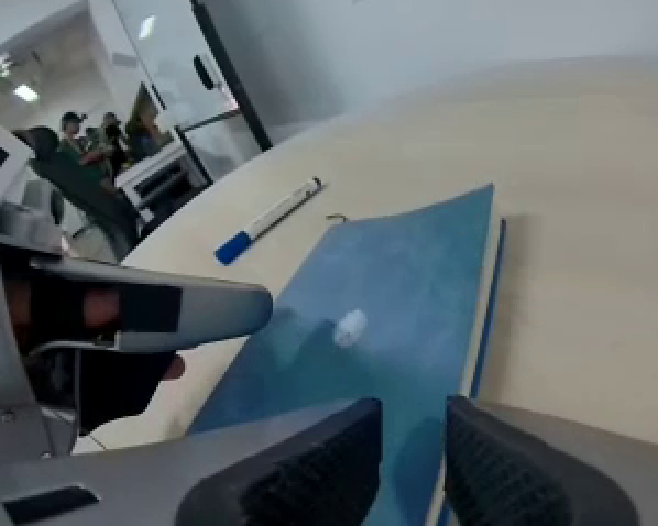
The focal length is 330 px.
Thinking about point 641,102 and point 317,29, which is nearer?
point 641,102

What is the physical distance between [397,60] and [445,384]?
0.91 m

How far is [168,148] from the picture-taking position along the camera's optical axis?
7.978 ft

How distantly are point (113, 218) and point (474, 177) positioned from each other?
5.192 feet

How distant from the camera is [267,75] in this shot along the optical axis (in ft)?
4.54

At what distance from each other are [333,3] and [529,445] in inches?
43.68

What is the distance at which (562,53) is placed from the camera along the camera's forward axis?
45.8 cm

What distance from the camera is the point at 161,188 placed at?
4.412 ft

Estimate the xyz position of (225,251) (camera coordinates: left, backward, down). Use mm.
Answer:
(110, -358, -11)

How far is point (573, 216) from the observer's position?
17.5 centimetres

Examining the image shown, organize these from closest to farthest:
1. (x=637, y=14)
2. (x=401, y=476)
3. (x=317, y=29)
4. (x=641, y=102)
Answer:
(x=401, y=476) < (x=641, y=102) < (x=637, y=14) < (x=317, y=29)

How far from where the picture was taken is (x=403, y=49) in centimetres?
75.5

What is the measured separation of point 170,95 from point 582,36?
1808 mm

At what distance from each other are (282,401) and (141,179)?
2.56m

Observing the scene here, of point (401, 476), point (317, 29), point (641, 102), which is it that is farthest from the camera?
point (317, 29)

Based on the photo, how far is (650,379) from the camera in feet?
0.30

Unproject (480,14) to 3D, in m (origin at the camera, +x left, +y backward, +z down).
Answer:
(-0.295, -0.536, -0.528)

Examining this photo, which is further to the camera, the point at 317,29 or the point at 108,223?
the point at 108,223

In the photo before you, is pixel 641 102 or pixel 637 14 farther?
pixel 637 14

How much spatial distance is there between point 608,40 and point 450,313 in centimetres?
63.9

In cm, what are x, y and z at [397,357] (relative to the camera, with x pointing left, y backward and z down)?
(-2.7, -13.4, 4.0)

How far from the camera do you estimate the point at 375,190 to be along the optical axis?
33.6 cm

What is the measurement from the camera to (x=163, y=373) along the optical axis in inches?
6.93
